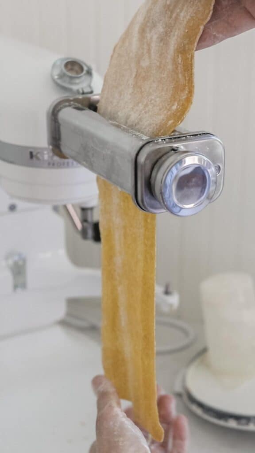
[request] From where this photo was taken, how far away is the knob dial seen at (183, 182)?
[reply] It's about 28.1 in away.
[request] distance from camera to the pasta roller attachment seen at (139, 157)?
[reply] That's 28.5 in.
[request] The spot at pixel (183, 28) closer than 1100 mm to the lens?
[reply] Yes
